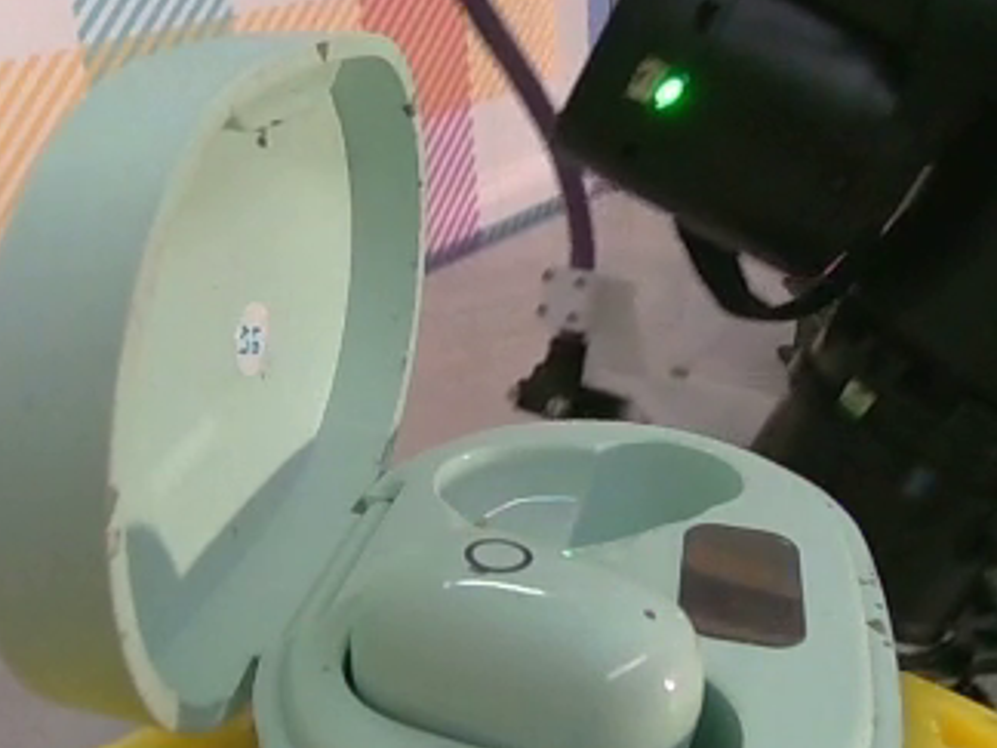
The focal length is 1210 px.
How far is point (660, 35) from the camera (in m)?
0.208
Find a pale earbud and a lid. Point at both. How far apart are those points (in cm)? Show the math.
Pale earbud: pixel (512, 647), depth ≈ 6.6 cm
Lid: pixel (192, 361), depth ≈ 8.1 cm
Difference in the image plane ≈ 2.7 cm
Depth difference = 8.1 - 6.6 = 1.5 cm
Straight-line distance = √(difference in the image plane² + depth difference²) = √(2.7² + 1.5²) = 3.1 cm
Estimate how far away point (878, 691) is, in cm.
7.4
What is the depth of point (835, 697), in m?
0.071
